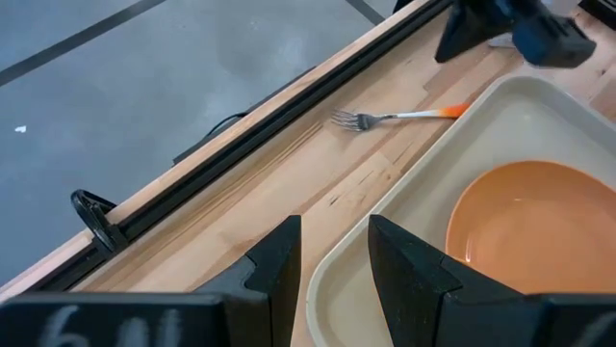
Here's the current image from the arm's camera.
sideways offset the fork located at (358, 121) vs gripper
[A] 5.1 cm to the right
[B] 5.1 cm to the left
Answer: A
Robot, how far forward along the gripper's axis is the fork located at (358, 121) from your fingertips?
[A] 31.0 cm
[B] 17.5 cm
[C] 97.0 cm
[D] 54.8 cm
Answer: A
